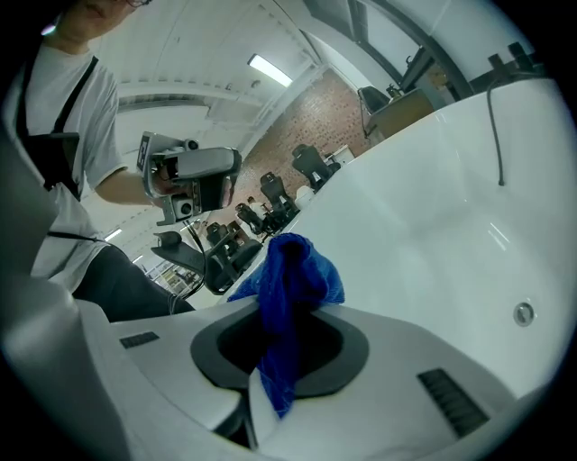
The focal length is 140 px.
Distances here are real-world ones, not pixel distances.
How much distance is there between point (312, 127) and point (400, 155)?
99.92 inches

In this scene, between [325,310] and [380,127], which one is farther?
[380,127]

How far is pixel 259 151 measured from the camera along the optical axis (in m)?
3.089

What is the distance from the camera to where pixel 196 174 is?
0.428ft

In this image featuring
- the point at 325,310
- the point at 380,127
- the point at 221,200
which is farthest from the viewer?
the point at 380,127

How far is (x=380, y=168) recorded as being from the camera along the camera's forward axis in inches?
21.73

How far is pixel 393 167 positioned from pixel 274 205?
2.093m

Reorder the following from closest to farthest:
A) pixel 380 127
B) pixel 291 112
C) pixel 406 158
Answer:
pixel 406 158 → pixel 380 127 → pixel 291 112

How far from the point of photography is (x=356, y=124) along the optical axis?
6.389ft

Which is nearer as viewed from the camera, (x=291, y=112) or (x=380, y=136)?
(x=380, y=136)

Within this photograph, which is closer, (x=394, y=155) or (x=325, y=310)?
(x=325, y=310)

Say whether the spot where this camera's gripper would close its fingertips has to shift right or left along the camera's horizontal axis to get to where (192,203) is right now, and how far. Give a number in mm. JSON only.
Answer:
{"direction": "left", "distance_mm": 137}

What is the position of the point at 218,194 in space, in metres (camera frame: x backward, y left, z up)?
(-0.179, 0.099, 0.055)

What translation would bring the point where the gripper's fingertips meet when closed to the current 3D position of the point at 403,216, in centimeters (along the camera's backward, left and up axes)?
(-42.2, -54.9, 12.7)

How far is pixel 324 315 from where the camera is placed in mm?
72

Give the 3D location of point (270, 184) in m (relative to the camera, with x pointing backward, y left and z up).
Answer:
(-2.244, 0.308, 0.821)

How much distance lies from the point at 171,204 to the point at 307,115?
3.136 metres

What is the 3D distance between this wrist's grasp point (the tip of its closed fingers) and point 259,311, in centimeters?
2.8

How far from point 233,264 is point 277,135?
118.15 inches

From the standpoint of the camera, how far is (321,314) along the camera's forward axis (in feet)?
0.241

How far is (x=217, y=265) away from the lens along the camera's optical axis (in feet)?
2.964

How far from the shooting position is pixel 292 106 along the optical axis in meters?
2.224

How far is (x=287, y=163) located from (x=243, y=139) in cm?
122.4

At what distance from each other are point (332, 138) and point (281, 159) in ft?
4.034

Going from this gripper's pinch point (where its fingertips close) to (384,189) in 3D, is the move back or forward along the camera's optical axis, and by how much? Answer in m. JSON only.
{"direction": "forward", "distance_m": 0.456}

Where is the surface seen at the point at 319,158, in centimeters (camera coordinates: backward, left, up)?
(-174.9, -44.1, 102.6)

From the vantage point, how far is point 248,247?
1020 mm
